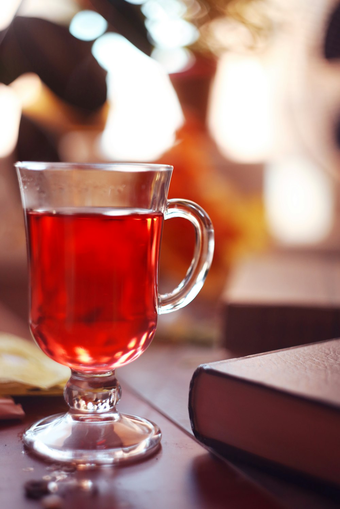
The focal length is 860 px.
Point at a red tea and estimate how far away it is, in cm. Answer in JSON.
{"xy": [94, 284], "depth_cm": 42.6}
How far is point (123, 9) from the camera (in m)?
0.627
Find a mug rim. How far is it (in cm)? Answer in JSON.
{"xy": [90, 165], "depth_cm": 41.8}
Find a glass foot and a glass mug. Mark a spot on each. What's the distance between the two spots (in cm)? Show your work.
Glass foot: pixel (93, 438), depth ≈ 42.0 cm
Glass mug: pixel (101, 295), depth ≈ 42.6 cm
Difference in the image plane ≈ 7.0 cm
Depth difference = 42.6 − 42.0 = 0.6 cm
Distance = √(difference in the image plane² + depth difference²) = √(7.0² + 0.6²) = 7.0 cm
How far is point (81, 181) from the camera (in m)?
0.426
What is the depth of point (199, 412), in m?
0.418
